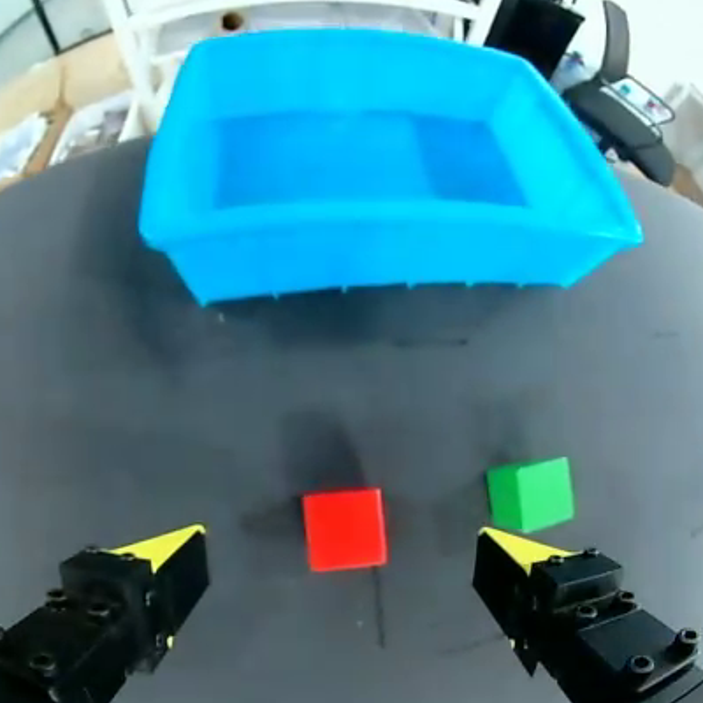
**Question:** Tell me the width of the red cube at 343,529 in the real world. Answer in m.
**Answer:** 0.03 meters

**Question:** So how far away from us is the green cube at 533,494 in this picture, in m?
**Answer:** 0.14 meters

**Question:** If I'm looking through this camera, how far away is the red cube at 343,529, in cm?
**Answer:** 14 centimeters

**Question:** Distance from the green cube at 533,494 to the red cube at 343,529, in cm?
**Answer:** 8 centimeters

